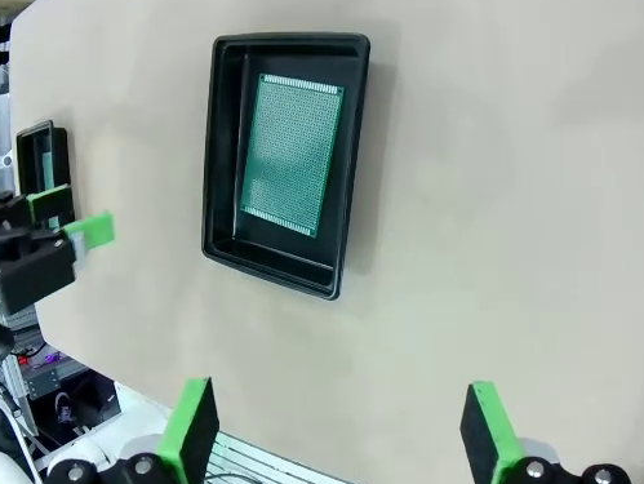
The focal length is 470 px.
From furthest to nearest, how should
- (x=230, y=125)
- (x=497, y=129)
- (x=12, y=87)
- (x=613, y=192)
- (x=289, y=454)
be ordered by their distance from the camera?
(x=12, y=87)
(x=289, y=454)
(x=230, y=125)
(x=497, y=129)
(x=613, y=192)

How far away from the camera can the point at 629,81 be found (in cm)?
22.5

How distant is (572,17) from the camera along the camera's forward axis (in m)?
0.234

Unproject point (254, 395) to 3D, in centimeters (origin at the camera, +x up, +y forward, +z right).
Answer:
(-15.6, 45.2, -6.9)

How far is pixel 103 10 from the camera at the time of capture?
468 millimetres

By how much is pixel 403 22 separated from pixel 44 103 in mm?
552

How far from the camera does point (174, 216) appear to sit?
0.460m

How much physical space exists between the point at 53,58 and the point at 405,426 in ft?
2.119

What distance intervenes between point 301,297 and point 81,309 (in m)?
0.418

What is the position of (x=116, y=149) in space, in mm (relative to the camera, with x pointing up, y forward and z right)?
(109, 495, -238)

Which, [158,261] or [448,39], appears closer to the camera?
[448,39]

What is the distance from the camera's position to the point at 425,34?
0.947 ft

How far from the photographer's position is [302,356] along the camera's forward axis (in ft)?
1.332

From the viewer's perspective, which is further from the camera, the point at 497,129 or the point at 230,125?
the point at 230,125

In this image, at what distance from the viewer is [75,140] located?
54.5 cm

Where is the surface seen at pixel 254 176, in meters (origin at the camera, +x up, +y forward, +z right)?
(0.056, 0.390, -0.057)

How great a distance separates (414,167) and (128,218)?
0.348 metres

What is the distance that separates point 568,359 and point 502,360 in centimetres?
4.8

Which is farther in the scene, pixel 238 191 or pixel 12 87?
pixel 12 87

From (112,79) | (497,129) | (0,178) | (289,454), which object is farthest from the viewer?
(0,178)

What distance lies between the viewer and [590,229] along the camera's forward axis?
0.843 feet

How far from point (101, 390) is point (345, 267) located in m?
2.486

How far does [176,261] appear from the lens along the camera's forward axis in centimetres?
47.3
